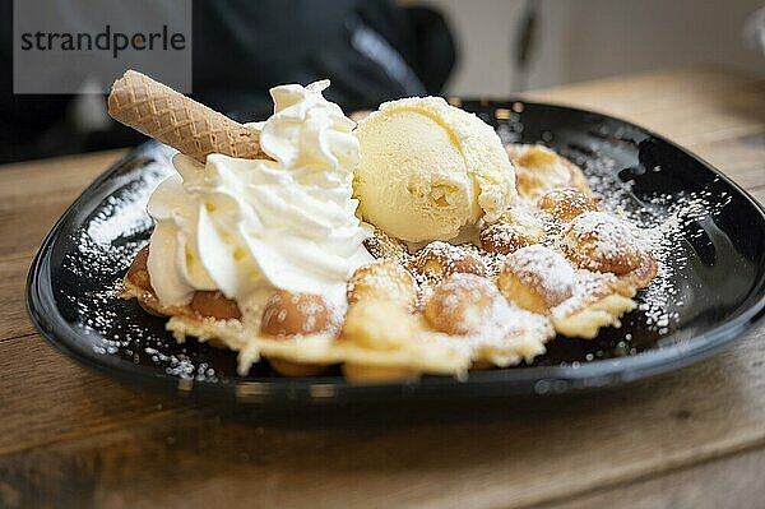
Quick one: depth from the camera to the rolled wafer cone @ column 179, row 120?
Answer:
around 0.498 metres
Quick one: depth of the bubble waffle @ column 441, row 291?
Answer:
around 0.459 metres
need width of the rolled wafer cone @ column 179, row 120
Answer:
around 0.018 metres
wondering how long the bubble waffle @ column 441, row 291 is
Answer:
around 0.158 metres
